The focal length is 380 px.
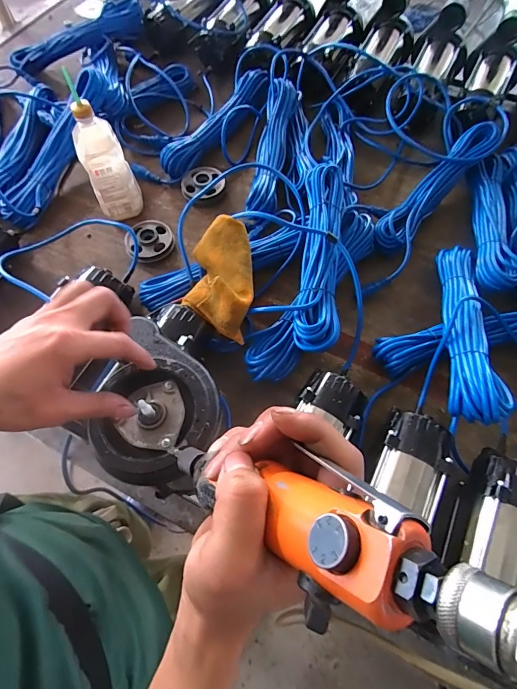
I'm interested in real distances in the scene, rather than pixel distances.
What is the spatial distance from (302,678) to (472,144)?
1.473 meters

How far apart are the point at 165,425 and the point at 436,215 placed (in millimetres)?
711

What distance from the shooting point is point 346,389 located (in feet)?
1.720

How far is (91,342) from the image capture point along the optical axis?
288 mm

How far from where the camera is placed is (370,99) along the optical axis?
88.5 cm

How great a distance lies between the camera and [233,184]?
827 mm

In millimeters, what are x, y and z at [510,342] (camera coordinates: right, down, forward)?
(431, -3, 654)

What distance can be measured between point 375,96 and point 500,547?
91.6cm

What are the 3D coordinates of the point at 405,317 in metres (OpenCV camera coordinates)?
(0.263, -0.049, 0.682)

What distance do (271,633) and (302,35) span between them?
1.714m

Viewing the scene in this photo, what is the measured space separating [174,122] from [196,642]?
104.0cm

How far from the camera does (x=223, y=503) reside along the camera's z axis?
0.542 feet

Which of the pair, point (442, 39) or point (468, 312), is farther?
point (442, 39)

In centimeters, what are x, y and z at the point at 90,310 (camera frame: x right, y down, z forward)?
(-13.5, -2.7, 30.8)

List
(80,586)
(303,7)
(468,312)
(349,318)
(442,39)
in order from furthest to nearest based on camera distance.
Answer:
1. (303,7)
2. (442,39)
3. (349,318)
4. (468,312)
5. (80,586)

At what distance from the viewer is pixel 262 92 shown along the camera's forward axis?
0.911m

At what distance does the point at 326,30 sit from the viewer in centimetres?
97.1

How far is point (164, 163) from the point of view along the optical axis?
81.6 cm

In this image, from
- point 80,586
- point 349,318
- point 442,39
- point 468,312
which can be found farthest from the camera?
point 442,39

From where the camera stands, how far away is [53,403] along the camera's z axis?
279 mm

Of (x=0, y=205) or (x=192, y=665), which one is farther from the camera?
(x=0, y=205)

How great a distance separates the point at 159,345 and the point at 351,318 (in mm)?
388
